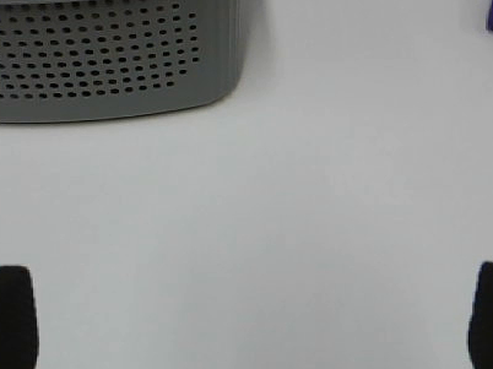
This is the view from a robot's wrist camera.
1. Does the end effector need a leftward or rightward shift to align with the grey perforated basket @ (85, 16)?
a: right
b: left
b
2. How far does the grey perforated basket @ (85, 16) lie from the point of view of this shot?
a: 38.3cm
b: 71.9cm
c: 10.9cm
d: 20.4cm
a
